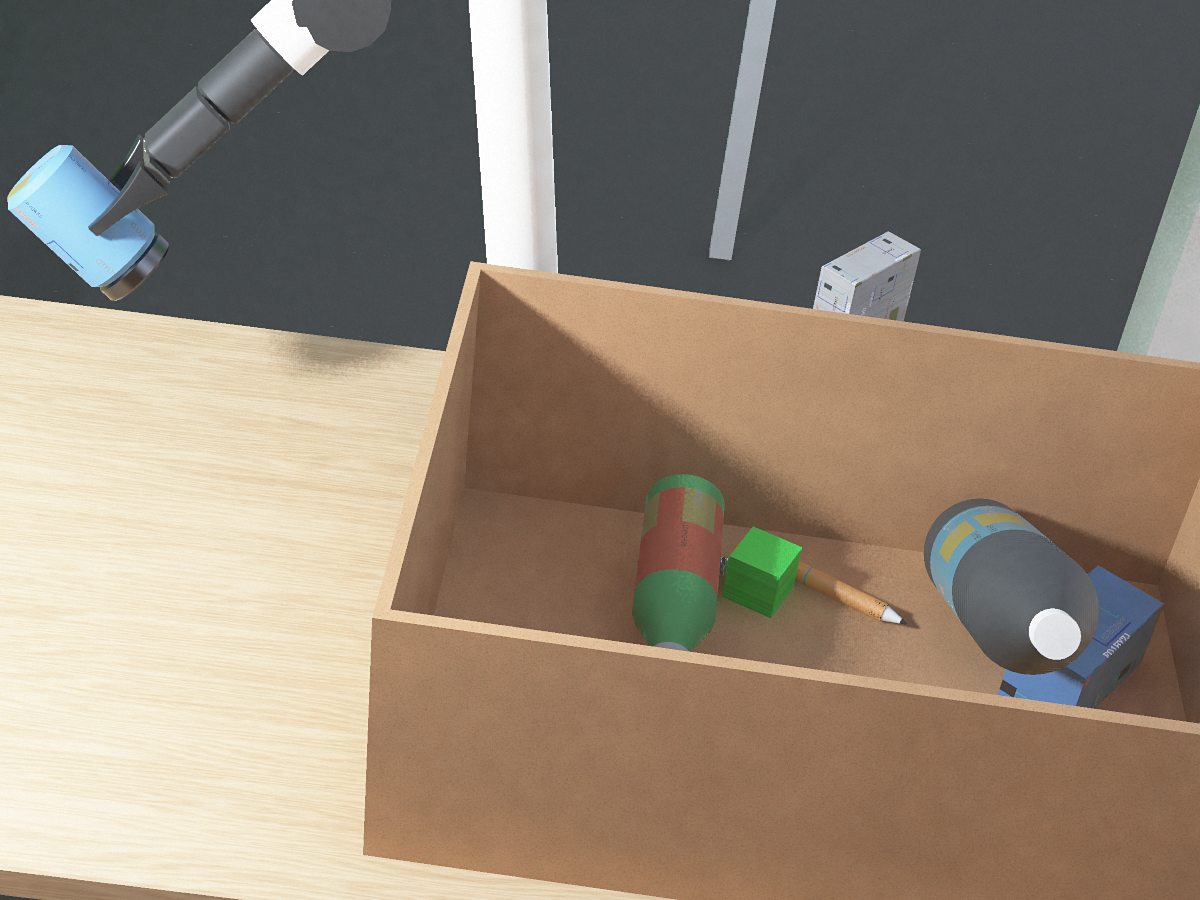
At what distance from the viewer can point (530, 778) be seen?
1.20 m

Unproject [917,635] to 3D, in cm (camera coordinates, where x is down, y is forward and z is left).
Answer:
(14.6, 148.7, -25.0)

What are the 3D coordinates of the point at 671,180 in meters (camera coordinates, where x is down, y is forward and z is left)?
(-0.536, 3.751, -0.142)

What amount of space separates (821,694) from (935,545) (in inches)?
14.21

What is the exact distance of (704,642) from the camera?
57.32 inches

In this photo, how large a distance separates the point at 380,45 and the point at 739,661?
3155 mm

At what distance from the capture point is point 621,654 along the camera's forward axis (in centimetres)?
112.9

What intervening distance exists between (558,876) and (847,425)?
1.457ft

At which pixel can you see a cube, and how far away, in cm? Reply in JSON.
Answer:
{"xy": [761, 572], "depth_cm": 146.5}

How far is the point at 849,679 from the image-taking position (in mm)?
1131

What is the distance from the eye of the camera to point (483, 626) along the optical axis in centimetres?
113.4

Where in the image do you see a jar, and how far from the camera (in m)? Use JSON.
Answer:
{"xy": [68, 215], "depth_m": 1.420}

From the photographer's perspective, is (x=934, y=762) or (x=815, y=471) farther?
(x=815, y=471)

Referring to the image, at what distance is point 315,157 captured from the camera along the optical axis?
367.9cm

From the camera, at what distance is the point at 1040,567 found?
1.26 meters

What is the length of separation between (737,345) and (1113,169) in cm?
275.0

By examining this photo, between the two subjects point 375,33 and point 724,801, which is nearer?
point 724,801

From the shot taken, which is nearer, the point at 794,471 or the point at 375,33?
the point at 375,33

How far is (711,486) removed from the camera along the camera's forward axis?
146.7 centimetres
